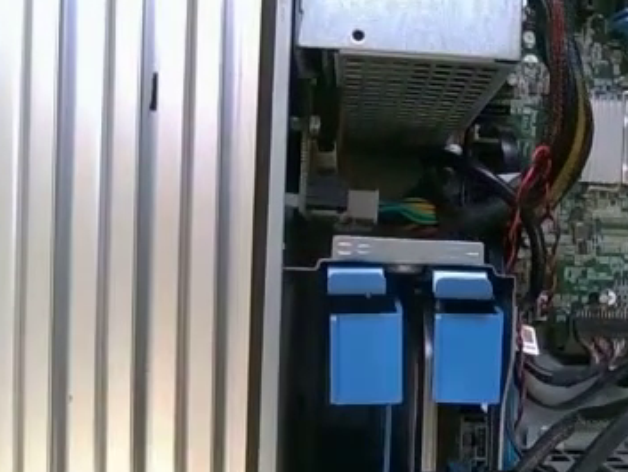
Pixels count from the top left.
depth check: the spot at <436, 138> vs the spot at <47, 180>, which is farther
The spot at <47, 180>.
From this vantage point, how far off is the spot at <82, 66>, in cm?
36.1 cm.
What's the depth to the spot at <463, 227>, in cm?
28.3 cm.
